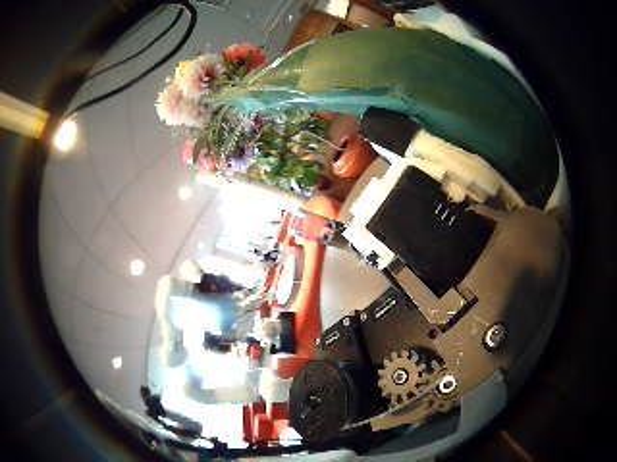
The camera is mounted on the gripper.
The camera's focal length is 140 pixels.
Which object, the surface at (268, 326) or the surface at (361, 270), has more distance to the camera? Answer in a sentence.
=> The surface at (268, 326) is deeper.
depth from camera for the surface at (319, 220)
Tell me briefly.
=> About 58.5cm from the camera.
The surface at (305, 305) vs the surface at (415, 280), which is nearer the lens? Tell me briefly.
=> Closer: the surface at (415, 280)
What's the z-distance of the surface at (309, 266) from the camera? Tell me briefly.
=> Somewhere near 122.8cm.
For this image, determine the depth of the surface at (305, 333). Answer in a sentence.
=> The camera is 103.4cm from the surface at (305, 333).
For the log: distance between the surface at (415, 280) and the surface at (305, 305)? Tell me briefly.
=> About 96.6cm, straight-line.
